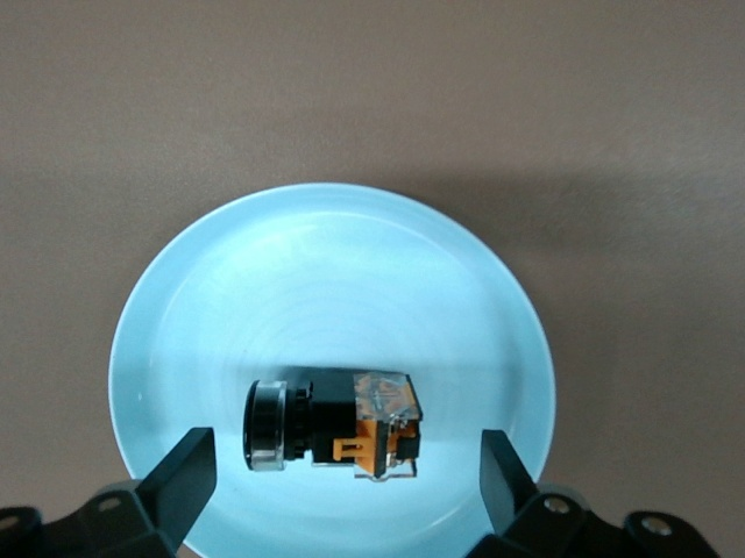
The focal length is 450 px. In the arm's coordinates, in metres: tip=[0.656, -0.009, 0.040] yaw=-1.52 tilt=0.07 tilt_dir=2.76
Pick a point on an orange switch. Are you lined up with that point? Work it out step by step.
Orange switch: at (339, 422)
Spot straight below the gripper: (349, 447)
Error right in the picture ≈ -0.004 m
Error up in the picture ≈ 0.009 m
Picture right, in the arm's axes = (cos(yaw), sin(yaw)) = (cos(-1.52), sin(-1.52)) = (0.051, -0.999)
Picture up, in the arm's axes = (-sin(yaw), cos(yaw)) = (0.999, 0.051)
Move = error right × picture right + error up × picture up = -0.004 × (0.051, -0.999) + 0.009 × (0.999, 0.051) = (0.009, 0.004) m
New position = tip + move = (0.656, -0.009) + (0.009, 0.004) = (0.665, -0.005) m
Length of the move = √(0.009² + 0.004²) = 0.010 m
Lined up (within 0.02 m)? 0.010 < 0.02, so yes
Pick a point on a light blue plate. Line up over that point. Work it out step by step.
Light blue plate: at (327, 280)
Spot straight below the gripper: (349, 447)
Error right in the picture ≈ -0.010 m
Error up in the picture ≈ 0.059 m
Picture right, in the arm's axes = (cos(yaw), sin(yaw)) = (cos(-1.52), sin(-1.52)) = (0.051, -0.999)
Picture up, in the arm's axes = (-sin(yaw), cos(yaw)) = (0.999, 0.051)
Move = error right × picture right + error up × picture up = -0.010 × (0.051, -0.999) + 0.059 × (0.999, 0.051) = (0.058, 0.013) m
New position = tip + move = (0.656, -0.009) + (0.058, 0.013) = (0.714, 0.004) m
Length of the move = √(0.058² + 0.013²) = 0.059 m
Lined up already (within 0.02 m)? 0.059 ≥ 0.02, so no
